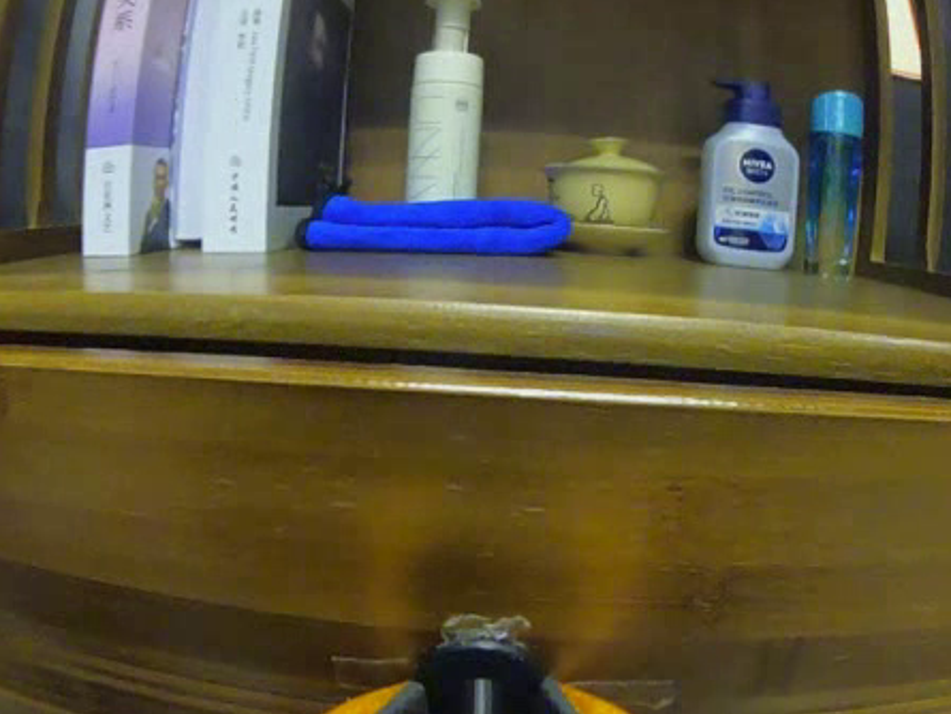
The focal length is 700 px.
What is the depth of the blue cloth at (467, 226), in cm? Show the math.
Actual span ~ 13.5 cm
Endpoints: (311, 222), (569, 229)
Span in the image = sqrt((569 - 311)**2 + (229 - 222)**2) = 258 px
Depth = focal length * actual span / span in the image = 700 * 13.5 / 258 = 36.6 cm
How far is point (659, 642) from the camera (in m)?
0.18
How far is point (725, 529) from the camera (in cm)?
16.6
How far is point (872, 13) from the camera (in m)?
0.41
